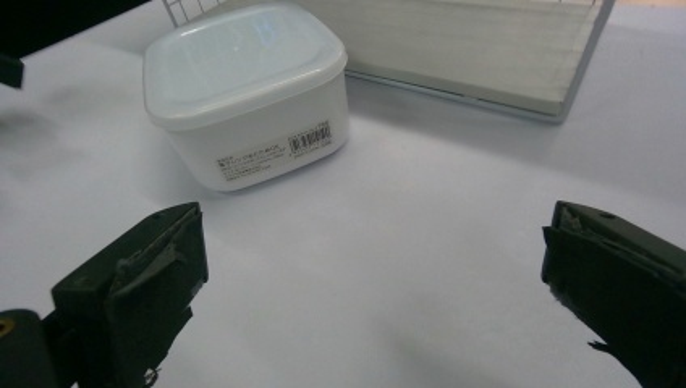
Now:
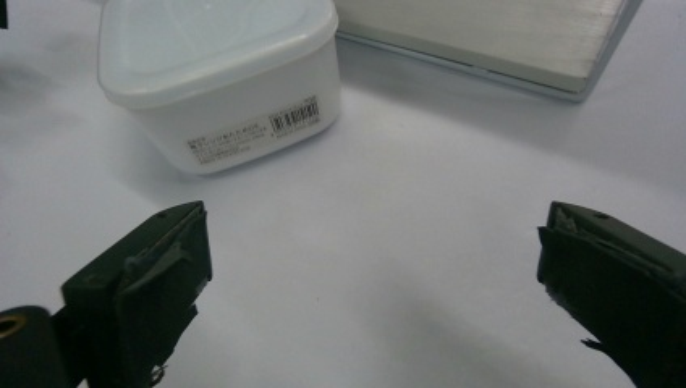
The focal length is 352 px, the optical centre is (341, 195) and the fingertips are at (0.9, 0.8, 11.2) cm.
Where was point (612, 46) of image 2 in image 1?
[580, 76]
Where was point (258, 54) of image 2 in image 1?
[281, 84]
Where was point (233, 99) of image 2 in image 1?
[259, 122]
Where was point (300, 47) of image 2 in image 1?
[315, 79]
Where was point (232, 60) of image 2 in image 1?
[259, 90]
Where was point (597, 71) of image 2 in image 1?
[571, 97]
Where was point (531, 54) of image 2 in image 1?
[514, 84]
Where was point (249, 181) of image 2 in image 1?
[269, 197]
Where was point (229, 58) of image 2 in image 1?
[257, 88]
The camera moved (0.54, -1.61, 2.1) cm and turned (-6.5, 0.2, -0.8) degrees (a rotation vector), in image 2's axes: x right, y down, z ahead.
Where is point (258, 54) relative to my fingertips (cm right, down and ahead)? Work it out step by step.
In image 1: (281, 84)
Lens distortion: small
With the camera's turn undone = (281, 84) rotated by (6.5, -0.2, 0.8) degrees = (279, 37)
Shift in x = 279 - 258 = 21 px
Pixels from centre = 279 - 341 = -62 px
Depth = (focal length × move right - pixels from centre × move ahead) / shift = (352 × 0.54 - (-62) × 2.1) / 21 = (190.08 - (-130.2)) / 21 = 320.28 / 21 = 15.3 cm
Right of the camera = (x - centre x) × depth / focal length = (258 - 341) × 15.3 / 352 = -3.6 cm
Down from the camera = (y - centre y) × depth / focal length = (54 - 195) × 15.3 / 352 = -6.1 cm
From the fingertips = (right, down, depth) - fingertips = (-3.6, -6.1, 15.3) - (0.9, 0.8, 11.2) = (-4.5, -6.9, 4.1) cm
Between the fingers? no
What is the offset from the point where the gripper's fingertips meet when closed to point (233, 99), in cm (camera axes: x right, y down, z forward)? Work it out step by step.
In image 1: (259, 122)
Lens distortion: small
With the camera's turn undone = (259, 122) rotated by (6.5, -0.2, 0.8) degrees = (256, 78)
Shift in x = 256 - 233 = 23 px
Pixels from centre = 256 - 341 = -85 px
Depth = (focal length × move right - pixels from centre × move ahead) / shift = (352 × 0.54 - (-85) × 2.1) / 23 = (190.08 - (-178.5)) / 23 = 368.58 / 23 = 16.0 cm
Right of the camera = (x - centre x) × depth / focal length = (233 - 341) × 16.0 / 352 = -4.9 cm
Down from the camera = (y - centre y) × depth / focal length = (99 - 195) × 16.0 / 352 = -4.4 cm
From the fingertips = (right, down, depth) - fingertips = (-4.9, -4.4, 16.0) - (0.9, 0.8, 11.2) = (-5.8, -5.2, 4.8) cm
Between the fingers? no
